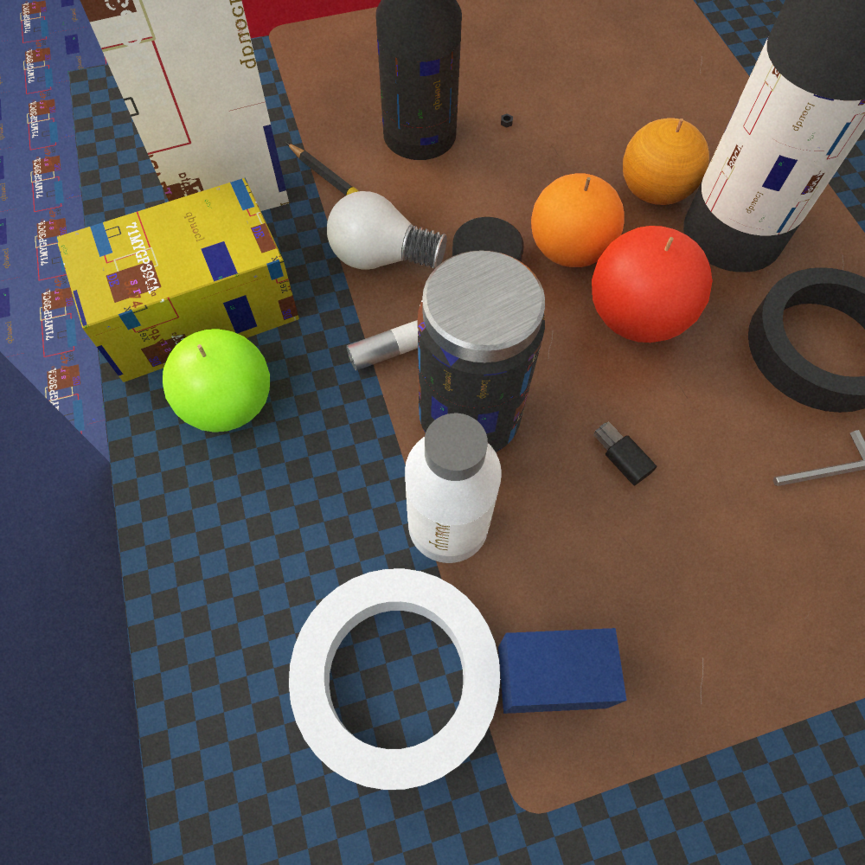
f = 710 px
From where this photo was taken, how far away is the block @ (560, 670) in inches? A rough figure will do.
14 inches or so.

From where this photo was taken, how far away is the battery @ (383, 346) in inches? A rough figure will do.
19 inches or so.

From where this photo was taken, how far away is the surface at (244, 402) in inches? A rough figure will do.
17 inches or so.

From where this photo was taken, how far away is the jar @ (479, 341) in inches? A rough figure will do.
14 inches or so.

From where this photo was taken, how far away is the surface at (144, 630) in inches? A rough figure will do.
16 inches or so.

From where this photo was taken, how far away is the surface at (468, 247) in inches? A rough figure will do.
20 inches or so.

